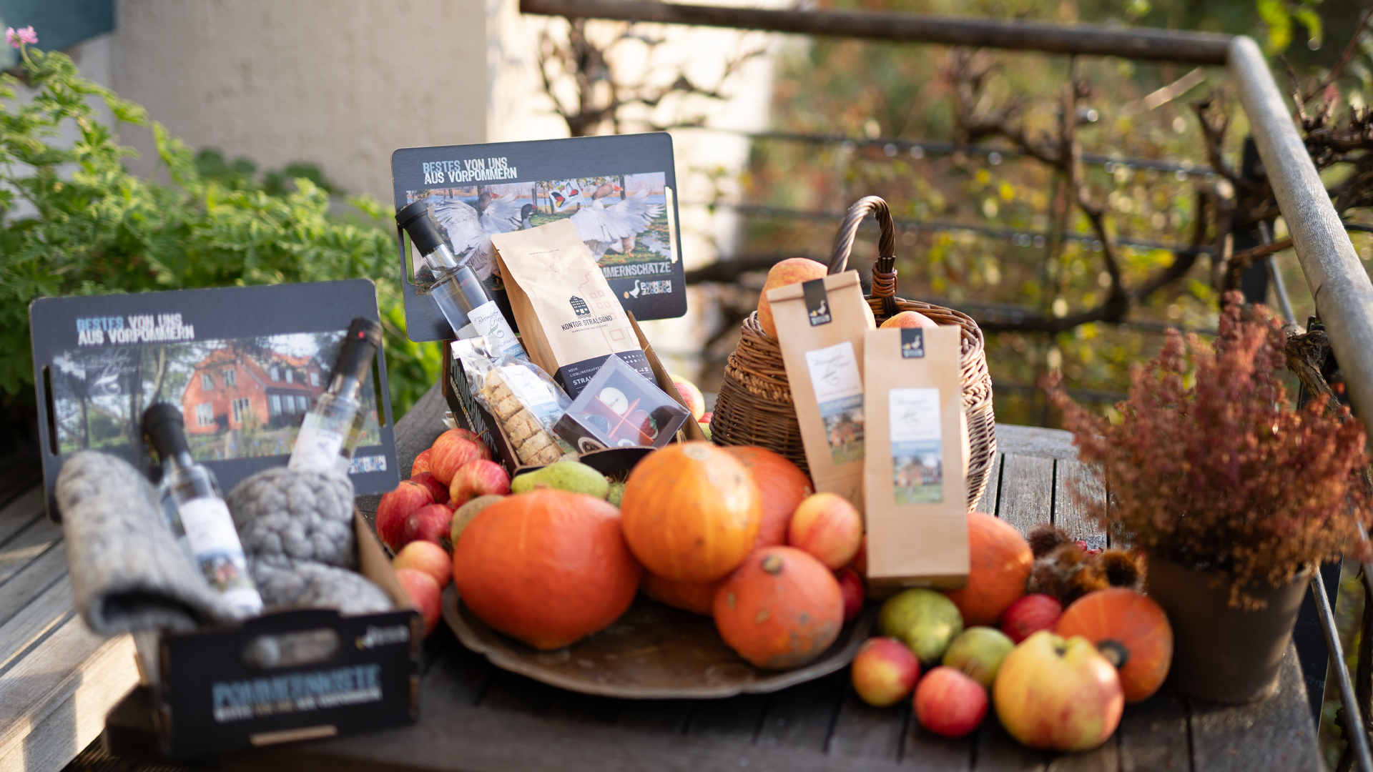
does the paper bag with house photo at column 916, row 459 sit further than 80 centimetres away from the lens
True or false?
=> True
Where along the depth axis is the wicker basket, counting from the camera?
=> 129 centimetres
Find the distance between the large orange pumpkin at column 545, row 566 and the camera.
=> 106 centimetres
How far into the scene is the bottle with label at column 198, row 510, counting from the camera?
=> 106 centimetres
